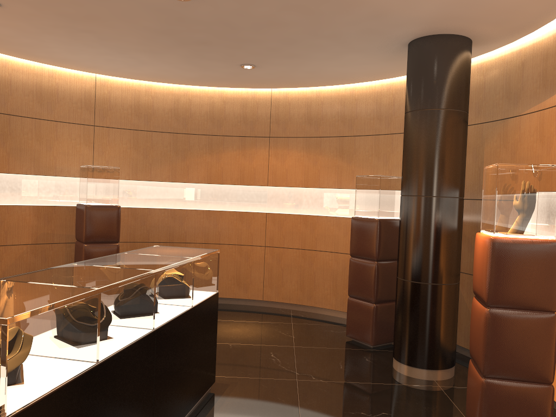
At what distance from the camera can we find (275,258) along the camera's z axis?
731 centimetres

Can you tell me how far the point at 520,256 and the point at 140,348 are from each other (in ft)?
8.26

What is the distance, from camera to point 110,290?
96.8 inches

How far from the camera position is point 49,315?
1.99 meters

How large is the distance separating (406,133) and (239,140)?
3.17 meters

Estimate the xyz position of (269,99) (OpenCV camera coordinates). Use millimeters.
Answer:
(-128, -1658, 7297)

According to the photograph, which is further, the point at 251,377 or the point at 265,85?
the point at 265,85

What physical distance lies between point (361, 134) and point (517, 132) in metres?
2.32

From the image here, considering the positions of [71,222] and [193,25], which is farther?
[71,222]

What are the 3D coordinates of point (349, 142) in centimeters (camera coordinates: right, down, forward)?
(102, -93, 681)

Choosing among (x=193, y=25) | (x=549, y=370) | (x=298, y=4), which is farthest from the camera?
(x=193, y=25)

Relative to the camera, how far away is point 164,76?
6738mm

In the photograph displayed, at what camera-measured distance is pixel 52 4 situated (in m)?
4.22

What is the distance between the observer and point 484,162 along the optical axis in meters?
5.19

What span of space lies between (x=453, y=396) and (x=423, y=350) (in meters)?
0.49

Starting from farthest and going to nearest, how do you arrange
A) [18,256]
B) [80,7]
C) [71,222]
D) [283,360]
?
[71,222] > [18,256] > [283,360] > [80,7]

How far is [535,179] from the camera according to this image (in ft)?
10.7

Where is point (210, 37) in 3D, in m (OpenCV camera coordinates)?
(-0.69, -1.76, 4.94)

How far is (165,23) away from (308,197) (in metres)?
3.37

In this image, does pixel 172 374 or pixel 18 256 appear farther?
pixel 18 256

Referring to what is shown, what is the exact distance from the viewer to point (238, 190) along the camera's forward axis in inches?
291

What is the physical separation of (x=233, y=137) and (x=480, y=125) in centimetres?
359

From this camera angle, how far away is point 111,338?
8.15ft
